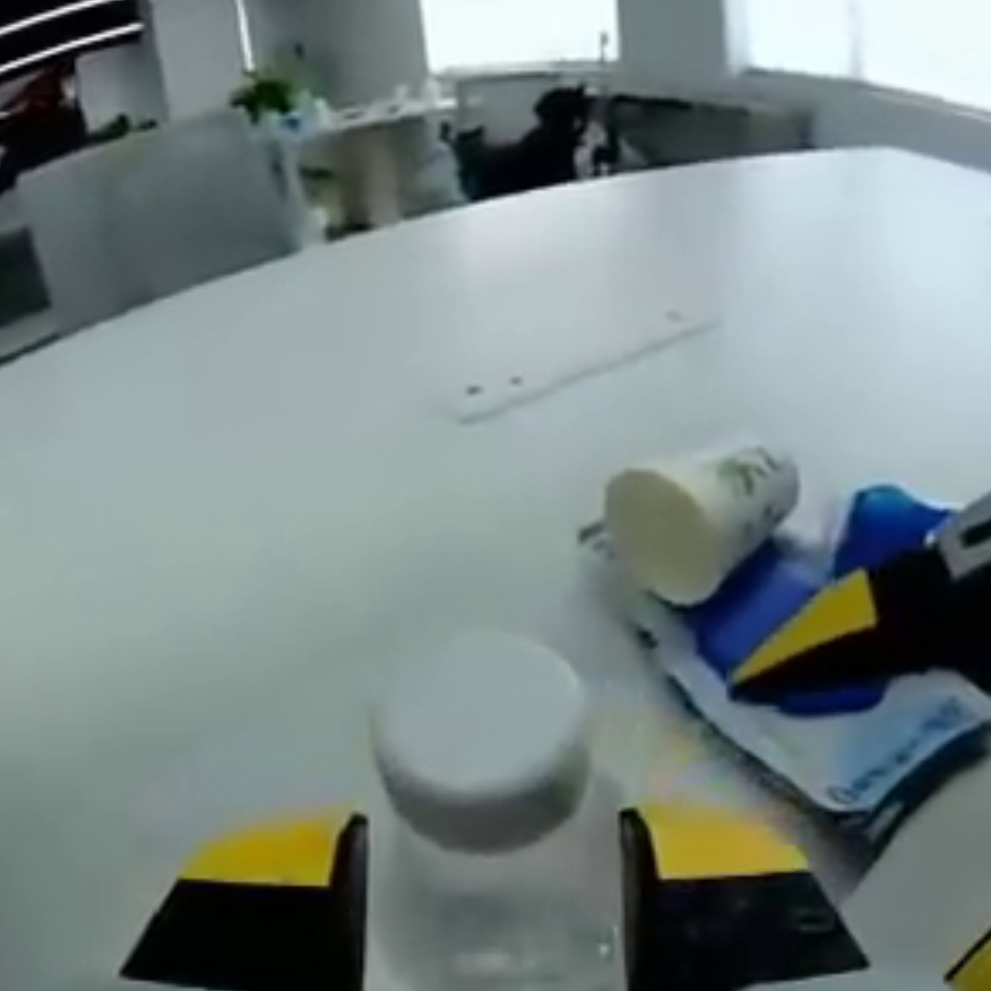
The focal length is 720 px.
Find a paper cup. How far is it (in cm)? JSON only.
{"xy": [690, 517], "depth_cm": 30.6}
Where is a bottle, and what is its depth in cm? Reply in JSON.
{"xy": [493, 856], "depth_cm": 9.8}
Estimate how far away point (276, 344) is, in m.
0.69
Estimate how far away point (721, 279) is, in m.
0.73
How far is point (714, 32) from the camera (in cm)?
233.3
